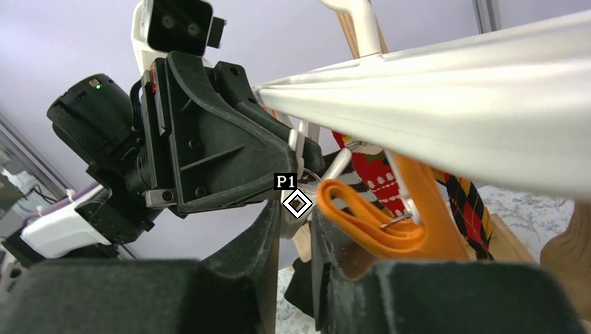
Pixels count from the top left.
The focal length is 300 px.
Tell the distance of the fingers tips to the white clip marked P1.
0.6cm
